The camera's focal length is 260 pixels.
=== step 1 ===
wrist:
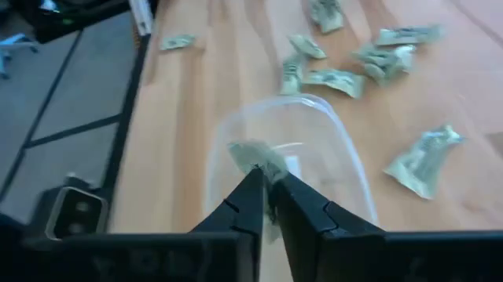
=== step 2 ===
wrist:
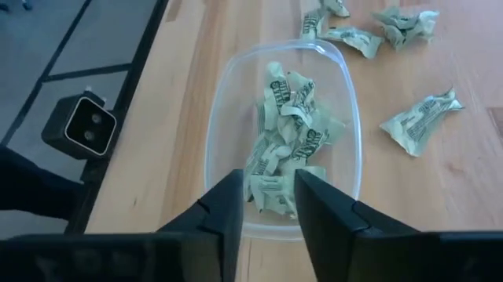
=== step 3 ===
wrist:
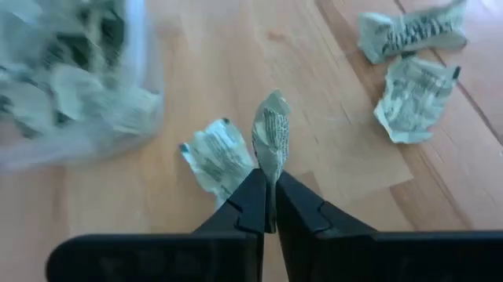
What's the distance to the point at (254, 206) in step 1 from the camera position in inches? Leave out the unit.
2.9

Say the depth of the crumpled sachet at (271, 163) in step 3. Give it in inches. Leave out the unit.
4.0

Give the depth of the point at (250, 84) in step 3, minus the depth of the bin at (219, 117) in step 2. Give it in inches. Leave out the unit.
-3.5

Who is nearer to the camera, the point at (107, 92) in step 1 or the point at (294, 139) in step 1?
point at (294, 139) in step 1

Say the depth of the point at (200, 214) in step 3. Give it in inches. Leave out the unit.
5.1

